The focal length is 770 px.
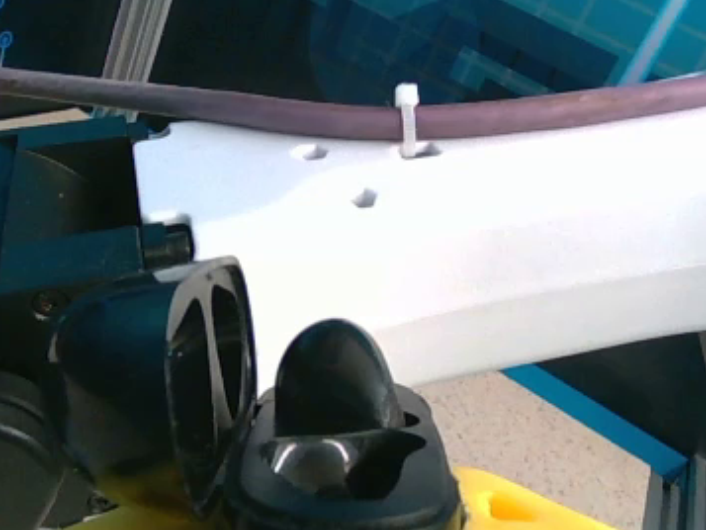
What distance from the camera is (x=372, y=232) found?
0.148 metres

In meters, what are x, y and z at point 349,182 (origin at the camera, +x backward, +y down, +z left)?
(-0.153, -0.016, 0.001)

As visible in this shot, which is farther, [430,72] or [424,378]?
[430,72]

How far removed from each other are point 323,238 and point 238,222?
0.016 meters

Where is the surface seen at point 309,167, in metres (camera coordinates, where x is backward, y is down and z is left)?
(-0.157, -0.020, 0.009)

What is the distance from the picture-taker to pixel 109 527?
7.3 cm

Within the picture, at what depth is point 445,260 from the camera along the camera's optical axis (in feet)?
0.508

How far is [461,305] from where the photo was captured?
0.534 feet

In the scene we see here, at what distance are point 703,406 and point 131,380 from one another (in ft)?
2.532

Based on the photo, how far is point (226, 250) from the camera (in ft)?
0.454

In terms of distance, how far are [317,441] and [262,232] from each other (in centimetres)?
7.6

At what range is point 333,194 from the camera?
0.150m

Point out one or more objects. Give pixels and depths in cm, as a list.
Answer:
- open-lidded black case (339, 525): 5.8 cm

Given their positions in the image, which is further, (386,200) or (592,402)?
(592,402)

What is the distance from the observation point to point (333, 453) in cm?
6.9

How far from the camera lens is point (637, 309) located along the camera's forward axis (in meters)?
0.180

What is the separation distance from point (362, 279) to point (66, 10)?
73.9 cm
